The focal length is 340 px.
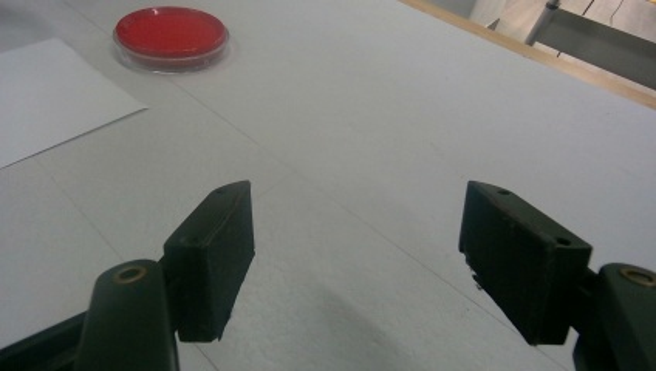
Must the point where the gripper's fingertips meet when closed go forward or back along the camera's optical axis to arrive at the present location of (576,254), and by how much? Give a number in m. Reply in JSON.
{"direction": "back", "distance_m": 0.047}

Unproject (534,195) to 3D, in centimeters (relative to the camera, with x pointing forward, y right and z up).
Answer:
(20.6, 12.7, -0.6)

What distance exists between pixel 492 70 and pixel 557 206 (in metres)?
0.162

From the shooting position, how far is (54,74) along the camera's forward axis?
0.705 ft

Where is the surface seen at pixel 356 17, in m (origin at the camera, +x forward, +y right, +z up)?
(0.346, 0.030, 0.173)

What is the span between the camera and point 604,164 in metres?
0.238

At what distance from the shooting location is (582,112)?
28.3 cm

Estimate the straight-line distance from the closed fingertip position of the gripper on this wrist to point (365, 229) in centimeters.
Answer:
6.1

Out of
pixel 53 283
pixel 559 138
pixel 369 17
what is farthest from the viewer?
pixel 369 17

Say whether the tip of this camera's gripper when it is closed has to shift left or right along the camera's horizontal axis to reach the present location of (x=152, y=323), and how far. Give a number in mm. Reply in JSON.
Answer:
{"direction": "left", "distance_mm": 35}

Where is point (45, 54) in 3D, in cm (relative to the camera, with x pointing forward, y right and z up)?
(22.8, -19.2, 8.9)

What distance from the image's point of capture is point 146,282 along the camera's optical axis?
0.199ft

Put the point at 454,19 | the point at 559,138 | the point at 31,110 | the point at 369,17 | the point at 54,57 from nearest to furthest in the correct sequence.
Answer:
1. the point at 31,110
2. the point at 54,57
3. the point at 559,138
4. the point at 369,17
5. the point at 454,19

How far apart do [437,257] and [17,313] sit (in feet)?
0.566

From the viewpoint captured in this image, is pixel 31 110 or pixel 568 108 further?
pixel 568 108

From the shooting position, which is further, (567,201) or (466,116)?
(466,116)

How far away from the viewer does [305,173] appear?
19.0 centimetres

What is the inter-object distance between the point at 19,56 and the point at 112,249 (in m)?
0.178

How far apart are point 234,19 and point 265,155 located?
18.1cm

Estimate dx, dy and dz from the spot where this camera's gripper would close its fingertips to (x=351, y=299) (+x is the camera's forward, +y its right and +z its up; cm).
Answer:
(3.2, 0.2, -4.2)

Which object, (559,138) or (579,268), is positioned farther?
(559,138)

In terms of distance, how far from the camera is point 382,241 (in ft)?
0.546

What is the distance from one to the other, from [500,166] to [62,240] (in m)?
0.243

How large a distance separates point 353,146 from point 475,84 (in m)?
0.149

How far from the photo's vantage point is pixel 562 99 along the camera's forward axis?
11.51 inches

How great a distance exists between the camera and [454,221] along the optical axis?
0.598 feet

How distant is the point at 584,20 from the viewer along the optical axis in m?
1.288
